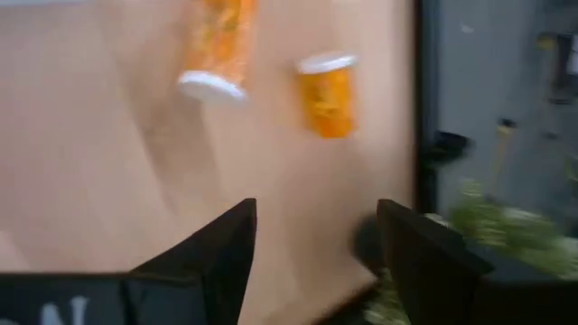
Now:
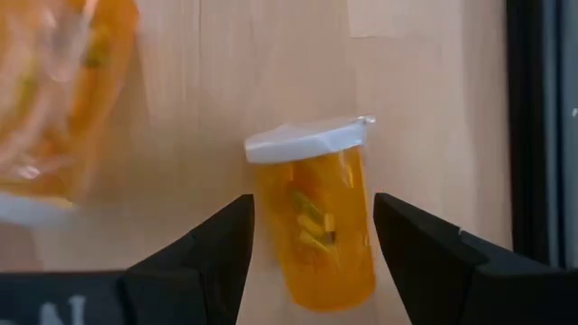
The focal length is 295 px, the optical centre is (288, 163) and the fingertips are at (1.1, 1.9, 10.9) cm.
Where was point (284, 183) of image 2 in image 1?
[318, 84]
